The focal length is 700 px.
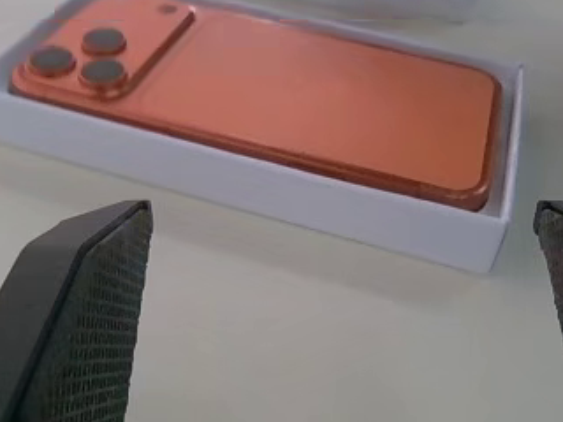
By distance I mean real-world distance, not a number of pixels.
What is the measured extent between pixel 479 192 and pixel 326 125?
2.06 inches

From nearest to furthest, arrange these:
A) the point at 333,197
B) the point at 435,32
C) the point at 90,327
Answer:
1. the point at 90,327
2. the point at 333,197
3. the point at 435,32

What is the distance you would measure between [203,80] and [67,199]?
0.06 metres

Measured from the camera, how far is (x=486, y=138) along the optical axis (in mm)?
224

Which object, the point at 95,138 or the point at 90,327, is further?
the point at 95,138

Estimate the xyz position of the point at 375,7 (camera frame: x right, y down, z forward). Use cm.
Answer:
(4.6, -10.1, 33.7)

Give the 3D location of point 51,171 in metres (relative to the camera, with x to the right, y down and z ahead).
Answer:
(-0.079, -0.014, 0.239)

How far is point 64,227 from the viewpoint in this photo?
8.7 centimetres

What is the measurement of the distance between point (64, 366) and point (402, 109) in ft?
0.60

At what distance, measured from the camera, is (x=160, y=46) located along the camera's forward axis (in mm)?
245

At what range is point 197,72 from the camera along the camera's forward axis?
0.787 ft

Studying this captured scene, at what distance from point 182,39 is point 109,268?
7.32 inches

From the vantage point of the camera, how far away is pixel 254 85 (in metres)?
0.24

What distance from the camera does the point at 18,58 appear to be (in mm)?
250

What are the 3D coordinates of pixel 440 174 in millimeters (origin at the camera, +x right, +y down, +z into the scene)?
(48, -11, 210)

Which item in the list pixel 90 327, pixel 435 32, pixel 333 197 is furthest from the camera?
pixel 435 32

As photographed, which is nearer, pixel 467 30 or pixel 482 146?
pixel 482 146

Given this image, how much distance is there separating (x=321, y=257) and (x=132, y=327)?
13.1 centimetres

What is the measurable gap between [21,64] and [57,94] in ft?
0.07

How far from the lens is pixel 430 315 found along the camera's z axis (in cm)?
20.7

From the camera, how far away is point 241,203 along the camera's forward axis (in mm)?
227

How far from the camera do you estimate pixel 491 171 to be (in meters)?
0.21

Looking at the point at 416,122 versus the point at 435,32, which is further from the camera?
the point at 435,32
